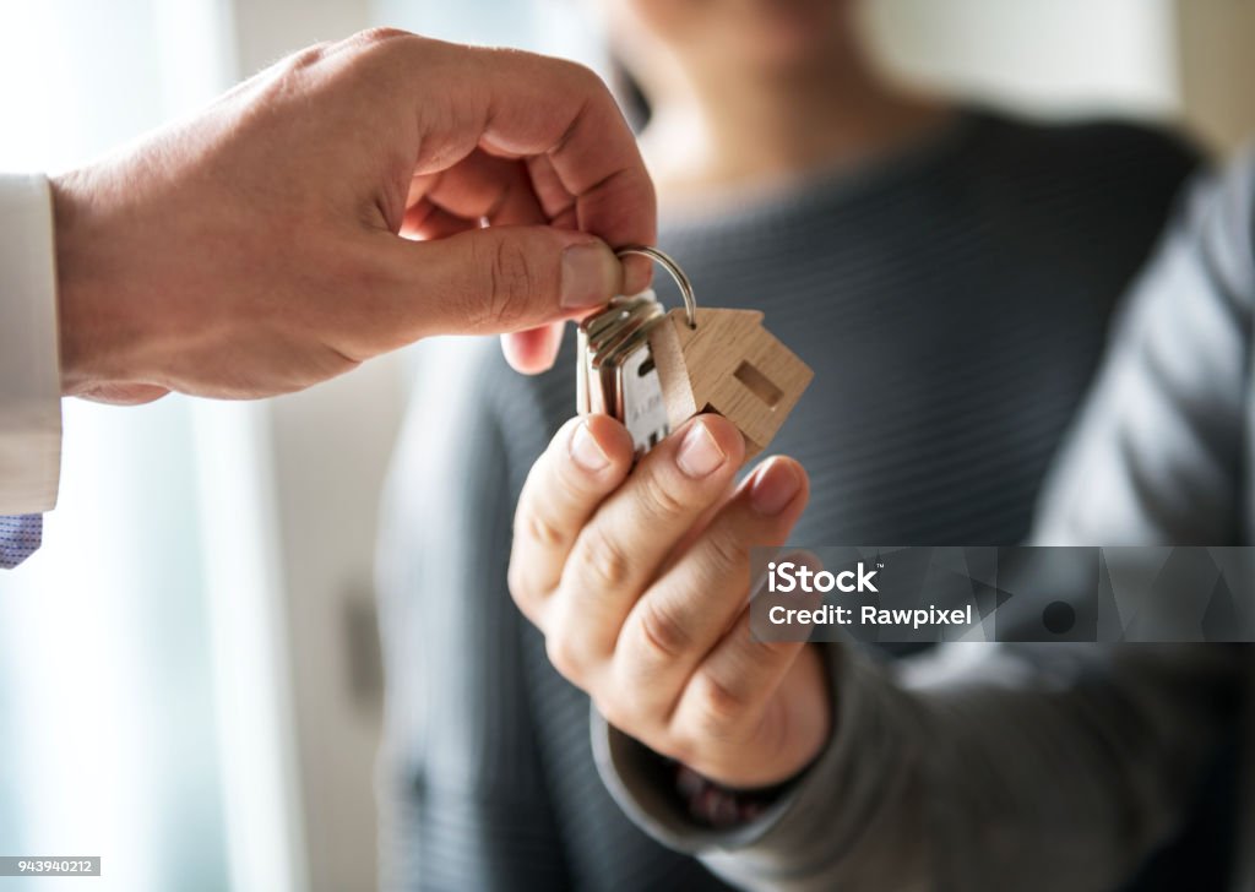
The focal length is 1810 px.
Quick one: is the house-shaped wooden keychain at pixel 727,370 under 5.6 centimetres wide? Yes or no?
Yes
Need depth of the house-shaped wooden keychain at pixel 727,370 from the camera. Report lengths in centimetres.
44.1 centimetres
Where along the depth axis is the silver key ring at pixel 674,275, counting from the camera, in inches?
17.7 inches
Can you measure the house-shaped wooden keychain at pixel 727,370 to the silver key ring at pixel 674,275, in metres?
0.028 metres
